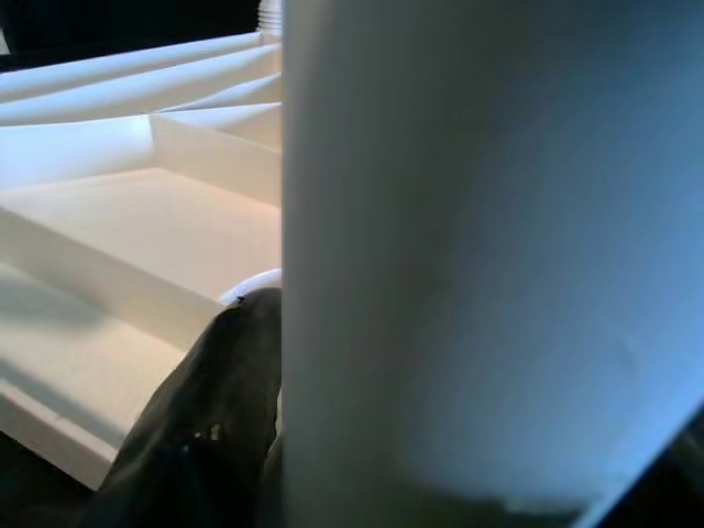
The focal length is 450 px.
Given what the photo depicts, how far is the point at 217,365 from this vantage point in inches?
2.61

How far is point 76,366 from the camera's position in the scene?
12.5 cm

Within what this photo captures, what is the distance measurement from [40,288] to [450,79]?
0.16m

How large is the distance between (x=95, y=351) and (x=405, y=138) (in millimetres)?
123

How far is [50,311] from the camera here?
0.14 metres

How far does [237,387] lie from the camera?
0.214ft

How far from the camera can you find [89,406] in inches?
4.56

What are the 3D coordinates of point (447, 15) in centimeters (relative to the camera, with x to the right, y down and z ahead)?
(0.9, -2.3, 4.3)

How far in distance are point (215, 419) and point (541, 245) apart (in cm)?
4.8

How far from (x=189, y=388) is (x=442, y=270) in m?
0.04

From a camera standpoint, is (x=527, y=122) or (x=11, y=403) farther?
(x=11, y=403)

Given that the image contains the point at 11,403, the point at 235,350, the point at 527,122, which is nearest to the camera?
the point at 527,122

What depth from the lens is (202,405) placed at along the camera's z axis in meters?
0.06

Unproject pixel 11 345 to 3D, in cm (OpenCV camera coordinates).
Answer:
(-9.9, 2.6, 12.8)

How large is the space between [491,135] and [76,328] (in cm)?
13.9

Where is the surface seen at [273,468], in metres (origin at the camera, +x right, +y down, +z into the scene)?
(-0.012, 0.033, 0.068)

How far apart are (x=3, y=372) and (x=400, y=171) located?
5.15 inches

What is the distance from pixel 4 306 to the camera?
14.1 cm

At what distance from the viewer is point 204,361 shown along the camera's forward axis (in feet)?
0.22

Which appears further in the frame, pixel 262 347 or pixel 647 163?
pixel 262 347

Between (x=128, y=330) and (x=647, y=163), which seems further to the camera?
(x=128, y=330)

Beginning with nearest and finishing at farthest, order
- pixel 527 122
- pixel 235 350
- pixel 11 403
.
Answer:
pixel 527 122, pixel 235 350, pixel 11 403

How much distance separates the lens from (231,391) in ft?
0.21
